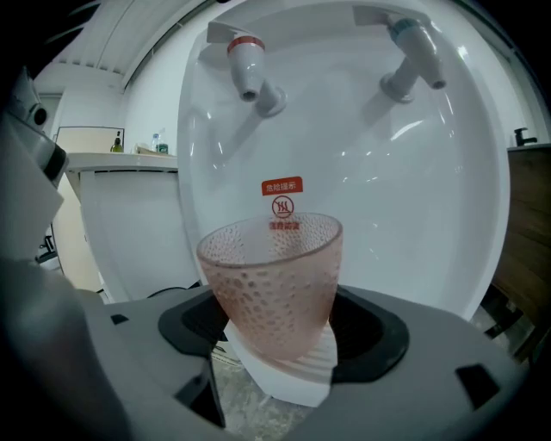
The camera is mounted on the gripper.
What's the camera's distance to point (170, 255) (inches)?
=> About 20in.
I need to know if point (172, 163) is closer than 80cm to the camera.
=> yep
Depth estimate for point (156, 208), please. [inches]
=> 17in, roughly.
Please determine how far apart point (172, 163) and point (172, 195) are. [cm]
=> Somewhere around 15cm.
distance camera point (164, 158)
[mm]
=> Looks like 403mm.
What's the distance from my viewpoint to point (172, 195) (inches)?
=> I'd say 20in.
